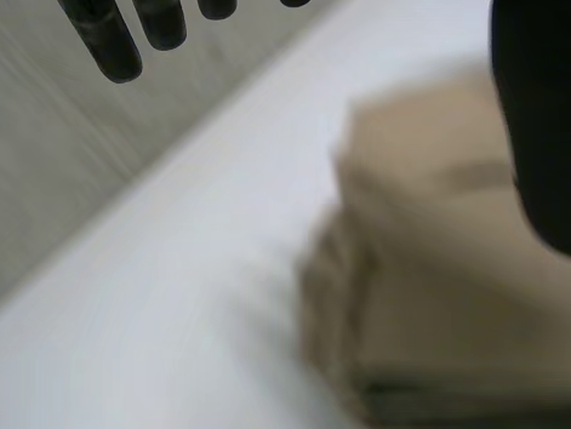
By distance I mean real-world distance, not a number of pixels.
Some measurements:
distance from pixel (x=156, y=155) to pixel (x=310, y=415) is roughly 51 cm
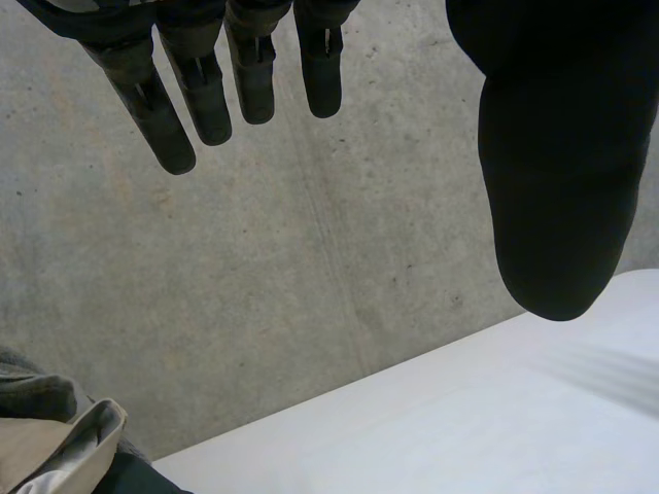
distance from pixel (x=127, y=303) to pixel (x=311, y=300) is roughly 30 cm
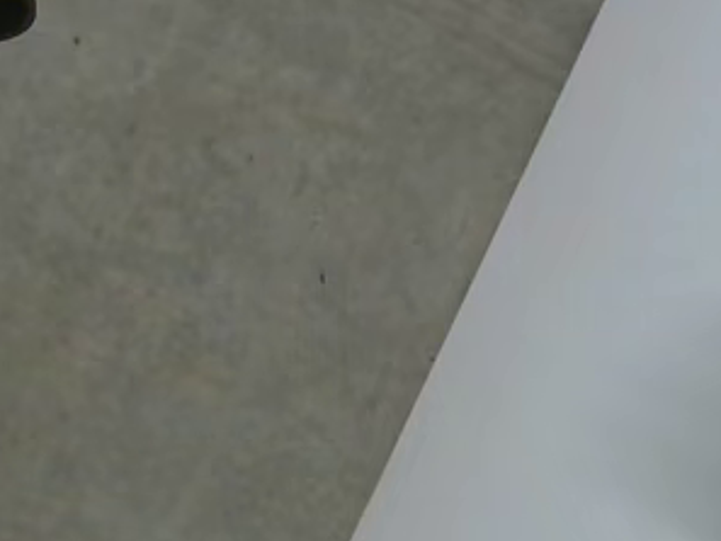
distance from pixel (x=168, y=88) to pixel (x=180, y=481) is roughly 27 cm
